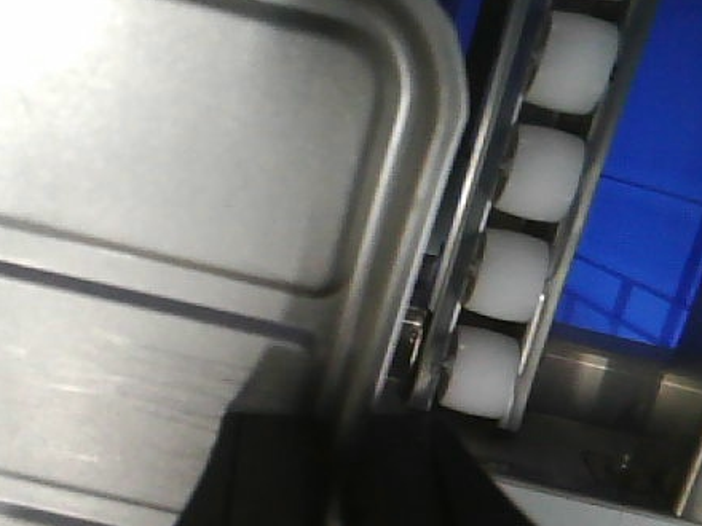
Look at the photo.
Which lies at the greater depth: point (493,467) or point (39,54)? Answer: point (493,467)
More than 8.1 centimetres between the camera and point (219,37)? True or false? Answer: true
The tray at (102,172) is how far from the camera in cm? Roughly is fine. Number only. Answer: 11
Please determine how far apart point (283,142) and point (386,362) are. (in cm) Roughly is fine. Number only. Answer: 3
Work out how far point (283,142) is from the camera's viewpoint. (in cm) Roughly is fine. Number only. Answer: 11
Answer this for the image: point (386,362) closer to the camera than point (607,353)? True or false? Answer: true
